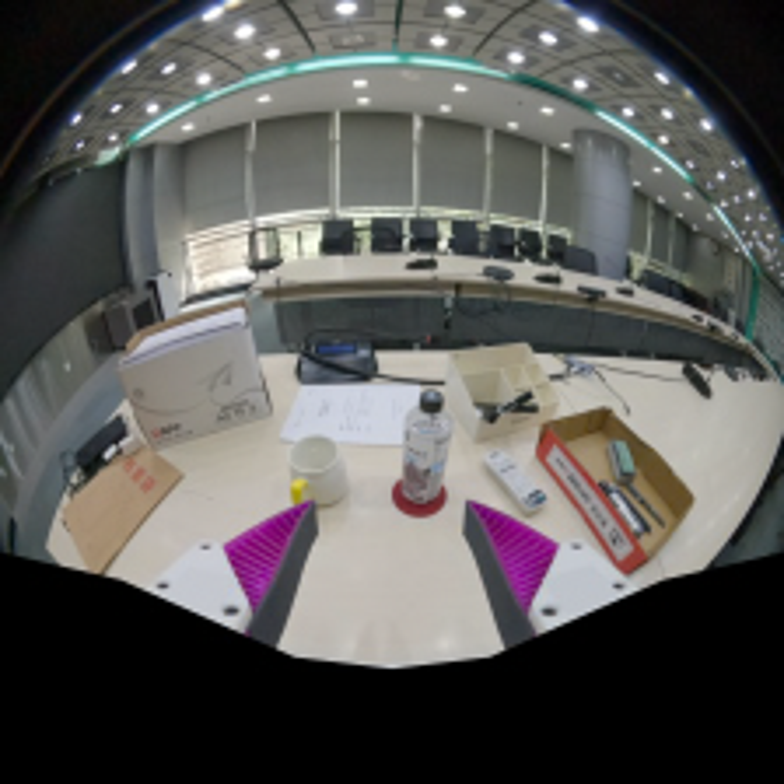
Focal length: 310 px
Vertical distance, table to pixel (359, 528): 0 millimetres
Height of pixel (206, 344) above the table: 210 millimetres
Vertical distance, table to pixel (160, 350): 225 millimetres
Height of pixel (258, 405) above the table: 39 millimetres
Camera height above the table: 416 millimetres
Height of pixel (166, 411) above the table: 94 millimetres
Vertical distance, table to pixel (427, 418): 167 millimetres
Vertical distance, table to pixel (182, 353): 207 millimetres
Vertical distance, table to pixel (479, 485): 0 millimetres
